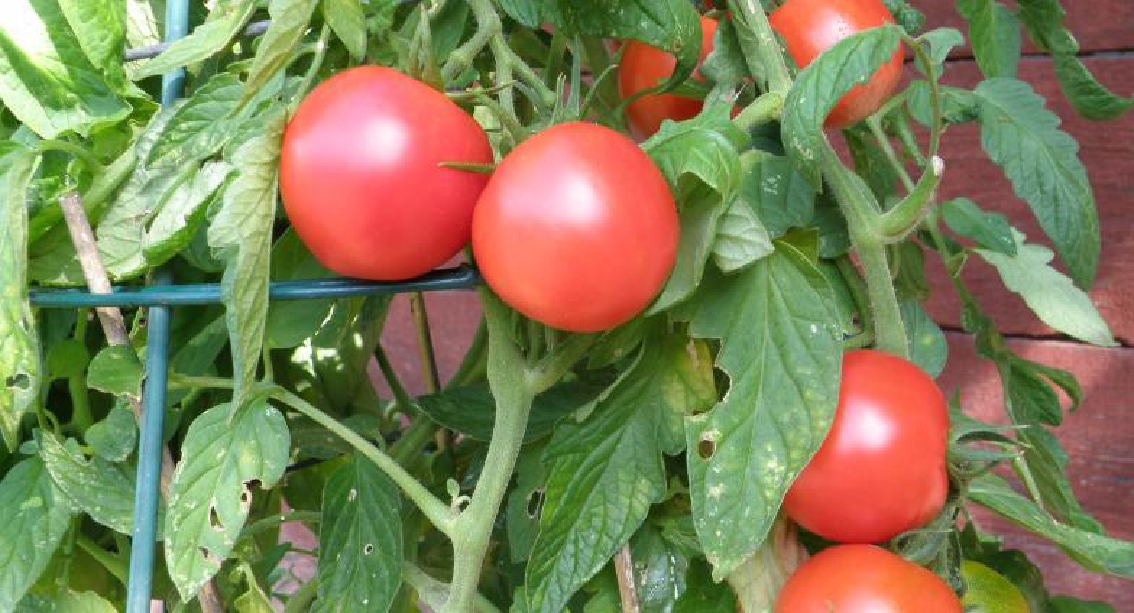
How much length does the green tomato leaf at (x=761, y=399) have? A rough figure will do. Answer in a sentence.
The physical length of the green tomato leaf at (x=761, y=399) comes to roughly 11 cm.

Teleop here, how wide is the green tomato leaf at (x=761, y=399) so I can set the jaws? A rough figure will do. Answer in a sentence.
To fit around the green tomato leaf at (x=761, y=399), the fingers should spread 5 cm.

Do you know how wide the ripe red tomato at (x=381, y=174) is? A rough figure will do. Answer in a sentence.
The breadth of the ripe red tomato at (x=381, y=174) is about 7 cm.

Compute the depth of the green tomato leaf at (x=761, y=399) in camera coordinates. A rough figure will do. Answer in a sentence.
Measured from the camera, the green tomato leaf at (x=761, y=399) is 54 cm away.

